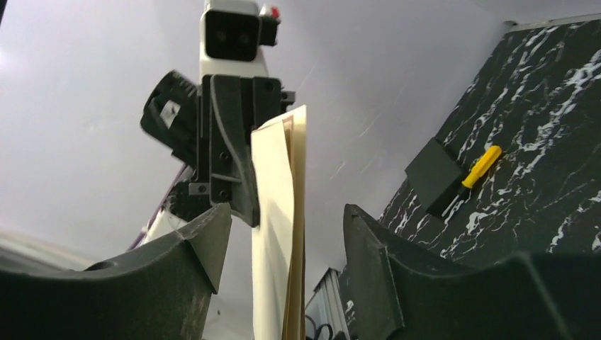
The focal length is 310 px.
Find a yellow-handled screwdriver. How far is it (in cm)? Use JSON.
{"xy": [491, 155], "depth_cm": 50.8}
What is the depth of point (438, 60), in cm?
70.4
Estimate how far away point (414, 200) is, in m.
0.67
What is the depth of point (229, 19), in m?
0.23
